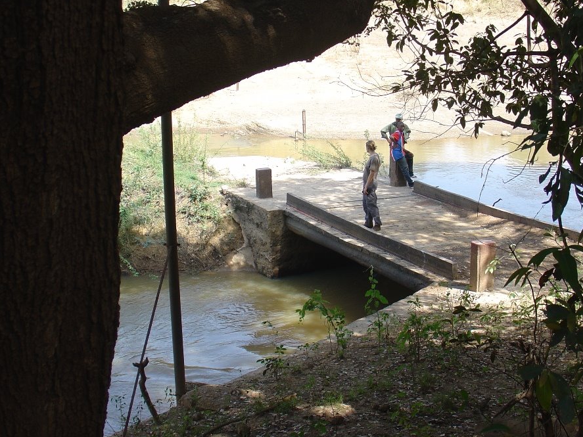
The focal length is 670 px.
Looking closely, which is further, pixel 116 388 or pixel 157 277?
pixel 157 277

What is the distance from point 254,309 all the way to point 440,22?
30.0 ft

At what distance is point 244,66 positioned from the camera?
10.2 ft

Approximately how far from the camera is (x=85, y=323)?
2156 mm

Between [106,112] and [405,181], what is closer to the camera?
[106,112]

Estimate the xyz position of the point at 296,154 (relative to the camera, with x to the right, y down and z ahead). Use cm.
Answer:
(19, -235, 2466)

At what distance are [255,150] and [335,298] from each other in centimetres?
1358

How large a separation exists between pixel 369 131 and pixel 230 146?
20.3 ft

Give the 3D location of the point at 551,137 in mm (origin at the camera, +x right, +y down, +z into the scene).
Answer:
(1012, -314, 2598)

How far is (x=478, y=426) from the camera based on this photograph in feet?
14.2

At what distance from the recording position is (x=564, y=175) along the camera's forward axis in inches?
89.4

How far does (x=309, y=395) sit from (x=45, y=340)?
3.98 metres

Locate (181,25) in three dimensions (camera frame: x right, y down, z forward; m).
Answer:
(-0.48, -0.84, 2.89)

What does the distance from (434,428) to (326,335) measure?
21.6 feet

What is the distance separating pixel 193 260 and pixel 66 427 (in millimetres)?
13129

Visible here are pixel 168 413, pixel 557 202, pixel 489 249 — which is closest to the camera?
pixel 557 202

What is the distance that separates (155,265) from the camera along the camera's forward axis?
15002 mm

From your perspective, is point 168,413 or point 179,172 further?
point 179,172

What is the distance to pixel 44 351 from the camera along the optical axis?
2048mm

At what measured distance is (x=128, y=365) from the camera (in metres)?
10.8

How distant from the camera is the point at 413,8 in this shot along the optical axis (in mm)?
5697

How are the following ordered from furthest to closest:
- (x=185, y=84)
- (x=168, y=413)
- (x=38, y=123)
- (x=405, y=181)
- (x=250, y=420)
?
(x=405, y=181)
(x=168, y=413)
(x=250, y=420)
(x=185, y=84)
(x=38, y=123)

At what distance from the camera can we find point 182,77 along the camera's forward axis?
2.80 meters
